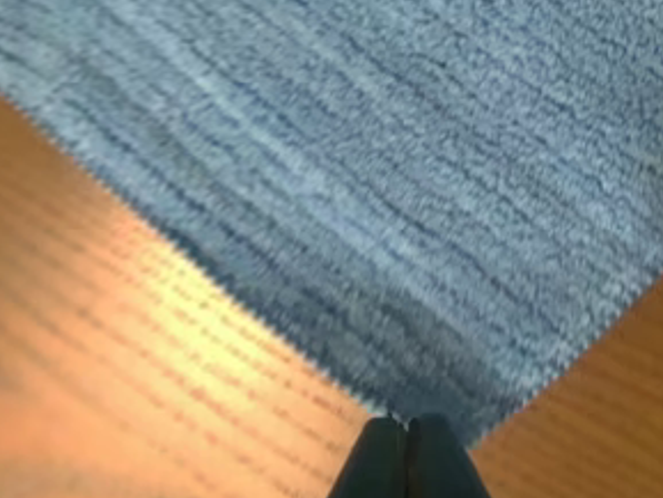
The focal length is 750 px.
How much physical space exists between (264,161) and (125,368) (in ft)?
0.228

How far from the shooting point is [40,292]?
19.9cm

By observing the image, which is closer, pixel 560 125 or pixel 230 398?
pixel 560 125

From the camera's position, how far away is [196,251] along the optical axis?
0.582ft

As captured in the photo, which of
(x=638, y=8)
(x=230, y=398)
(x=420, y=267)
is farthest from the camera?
(x=230, y=398)

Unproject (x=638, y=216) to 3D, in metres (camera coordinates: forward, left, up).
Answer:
(0.147, -0.063, 0.007)

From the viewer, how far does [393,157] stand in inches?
6.20

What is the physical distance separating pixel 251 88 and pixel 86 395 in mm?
96

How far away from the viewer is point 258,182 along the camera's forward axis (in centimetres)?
16.8

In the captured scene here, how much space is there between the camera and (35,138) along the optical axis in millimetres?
187

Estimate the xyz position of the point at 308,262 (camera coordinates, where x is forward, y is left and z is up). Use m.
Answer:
(0.170, 0.005, -0.003)

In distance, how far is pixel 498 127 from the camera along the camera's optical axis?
0.149 metres

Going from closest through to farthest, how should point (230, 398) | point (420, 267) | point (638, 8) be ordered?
point (638, 8) < point (420, 267) < point (230, 398)

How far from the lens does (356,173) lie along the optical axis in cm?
16.1

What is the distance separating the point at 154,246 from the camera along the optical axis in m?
0.185

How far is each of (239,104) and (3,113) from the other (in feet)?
0.210

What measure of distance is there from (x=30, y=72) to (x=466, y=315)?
116 mm

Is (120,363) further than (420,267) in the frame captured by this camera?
Yes

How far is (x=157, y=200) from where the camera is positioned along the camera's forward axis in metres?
0.176

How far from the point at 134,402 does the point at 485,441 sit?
0.090 m

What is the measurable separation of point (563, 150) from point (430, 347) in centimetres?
5.3

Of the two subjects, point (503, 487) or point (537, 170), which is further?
point (503, 487)

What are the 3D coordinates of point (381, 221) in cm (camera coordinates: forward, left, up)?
(16.2, -1.1, 0.6)
